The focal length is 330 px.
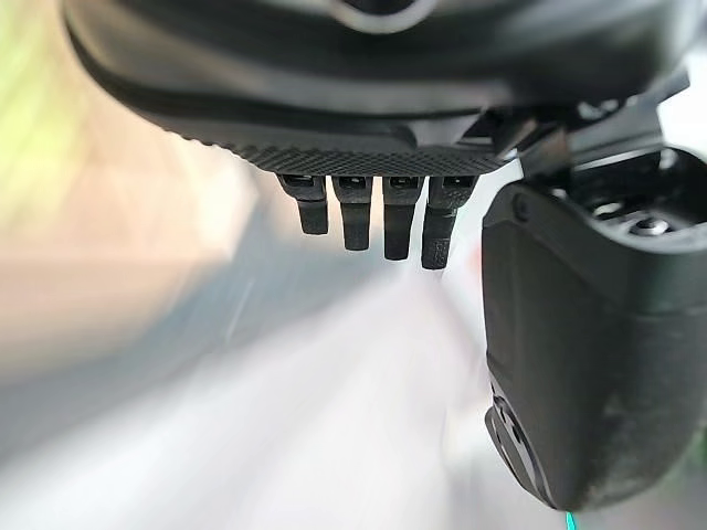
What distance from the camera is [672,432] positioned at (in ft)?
0.205

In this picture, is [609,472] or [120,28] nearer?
[120,28]

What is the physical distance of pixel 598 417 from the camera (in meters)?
0.065

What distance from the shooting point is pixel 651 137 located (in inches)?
2.09

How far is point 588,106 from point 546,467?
8.4 cm

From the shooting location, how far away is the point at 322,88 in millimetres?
48

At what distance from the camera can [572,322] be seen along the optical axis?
0.063m

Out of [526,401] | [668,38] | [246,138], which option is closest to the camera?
[668,38]

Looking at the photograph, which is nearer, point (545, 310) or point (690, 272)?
point (690, 272)

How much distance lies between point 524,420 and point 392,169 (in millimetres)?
73

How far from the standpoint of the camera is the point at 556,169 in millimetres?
60

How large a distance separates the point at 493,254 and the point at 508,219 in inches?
0.42

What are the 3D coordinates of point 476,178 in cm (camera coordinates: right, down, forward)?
(3.1, -2.9, 10.1)

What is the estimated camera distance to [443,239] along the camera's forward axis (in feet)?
0.511

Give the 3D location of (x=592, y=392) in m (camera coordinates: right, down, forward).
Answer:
(0.041, 0.022, 0.064)

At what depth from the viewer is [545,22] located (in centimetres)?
4.2

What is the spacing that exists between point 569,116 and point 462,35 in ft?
0.071

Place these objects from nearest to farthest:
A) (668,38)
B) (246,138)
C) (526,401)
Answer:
(668,38), (246,138), (526,401)

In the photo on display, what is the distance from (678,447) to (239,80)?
0.327 feet

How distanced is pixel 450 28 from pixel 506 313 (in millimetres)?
62

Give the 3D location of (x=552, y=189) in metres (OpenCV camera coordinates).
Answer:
(0.033, -0.016, 0.062)

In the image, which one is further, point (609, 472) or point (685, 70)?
point (609, 472)

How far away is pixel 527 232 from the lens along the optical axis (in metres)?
0.069
